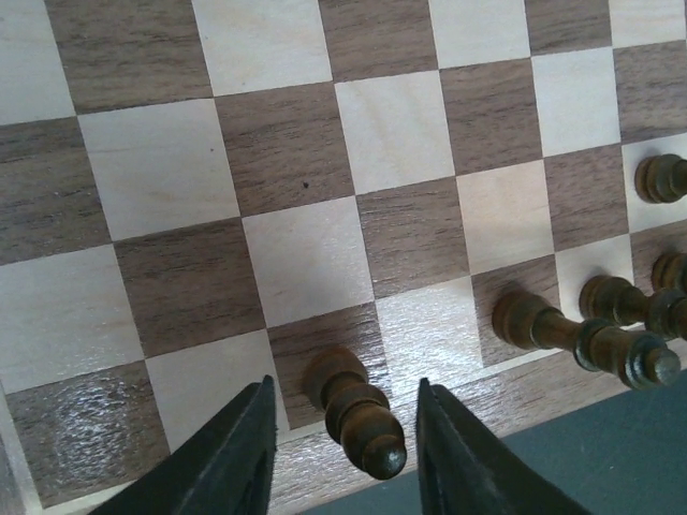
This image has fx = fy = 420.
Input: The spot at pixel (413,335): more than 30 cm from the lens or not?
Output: no
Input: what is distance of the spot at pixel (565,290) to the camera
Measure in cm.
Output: 13.5 cm
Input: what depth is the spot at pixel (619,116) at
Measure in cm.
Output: 13.4 cm
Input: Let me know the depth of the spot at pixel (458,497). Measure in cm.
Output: 6.2 cm
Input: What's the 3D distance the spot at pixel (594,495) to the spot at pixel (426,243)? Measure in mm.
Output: 147 mm
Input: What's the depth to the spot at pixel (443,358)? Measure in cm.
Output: 12.6 cm
